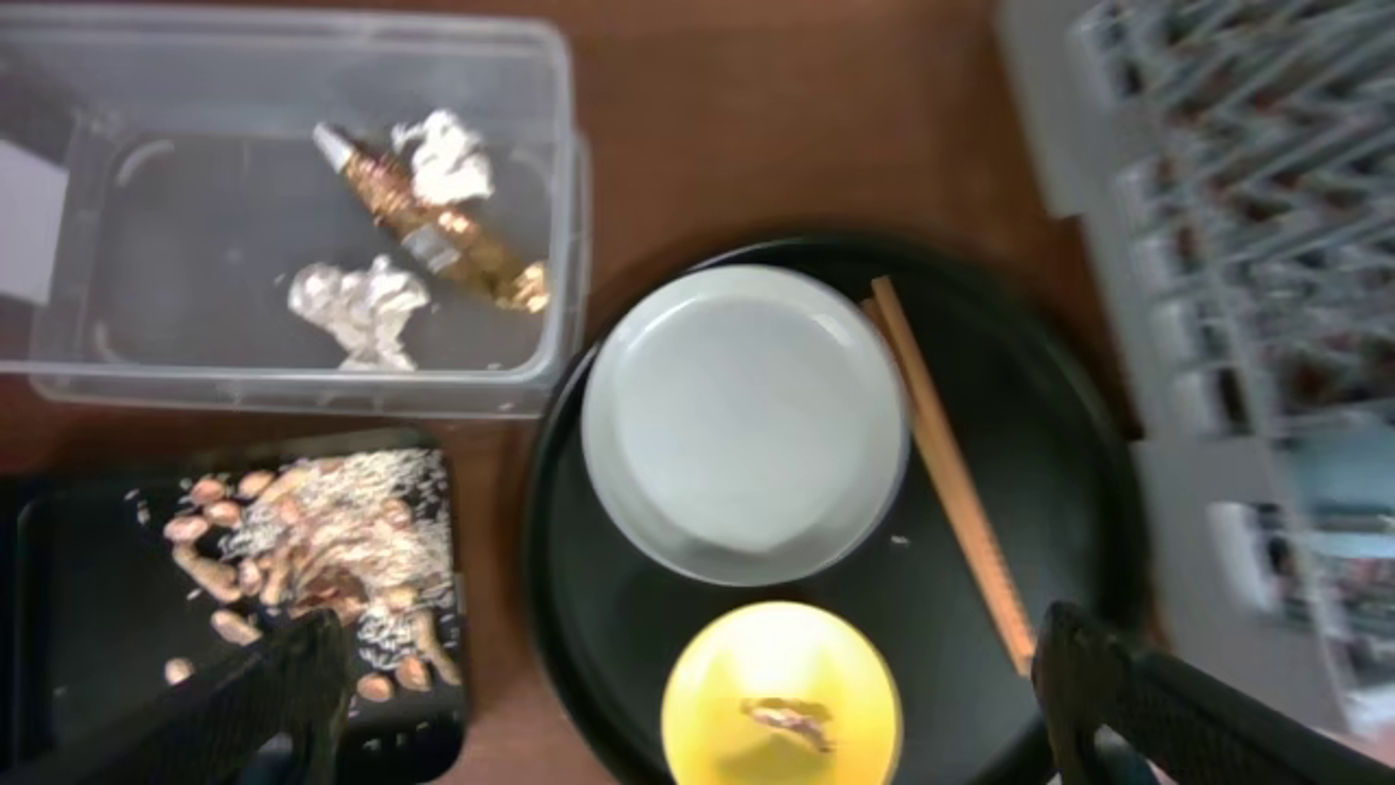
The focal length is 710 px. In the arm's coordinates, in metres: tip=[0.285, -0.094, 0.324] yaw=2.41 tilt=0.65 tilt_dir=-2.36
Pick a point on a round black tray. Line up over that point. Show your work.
Round black tray: pixel (622, 611)
Spot straight below the gripper: (673, 560)
Error right in the image ≈ -0.029 m
Error up in the image ≈ -0.030 m
Image right, in the arm's axes = (cos(yaw), sin(yaw)) = (cos(2.41), sin(2.41)) = (-0.744, 0.668)
Image up, in the arm's axes = (-sin(yaw), cos(yaw)) = (-0.668, -0.744)
Move = error right · image right + error up · image up = -0.029 · (-0.744, 0.668) + (-0.030) · (-0.668, -0.744) = (0.042, 0.003) m
Goal = tip + move = (0.285, -0.094) + (0.042, 0.003) = (0.327, -0.091) m
Length of the move = √(0.042² + 0.003²) = 0.042 m
Already lined up (within 0.02 m)? 0.042 ≥ 0.02, so no
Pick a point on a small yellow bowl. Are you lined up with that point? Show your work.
Small yellow bowl: pixel (781, 707)
Spot straight below the gripper: (673, 560)
Error right in the image ≈ 0.063 m
Error up in the image ≈ -0.082 m
Image right, in the arm's axes = (cos(yaw), sin(yaw)) = (cos(2.41), sin(2.41)) = (-0.744, 0.668)
Image up, in the arm's axes = (-sin(yaw), cos(yaw)) = (-0.668, -0.744)
Move = error right · image right + error up · image up = 0.063 · (-0.744, 0.668) + (-0.082) · (-0.668, -0.744) = (0.008, 0.103) m
Goal = tip + move = (0.285, -0.094) + (0.008, 0.103) = (0.293, 0.009) m
Length of the move = √(0.008² + 0.103²) = 0.103 m
Lined up (within 0.02 m)? 0.103 ≥ 0.02, so no
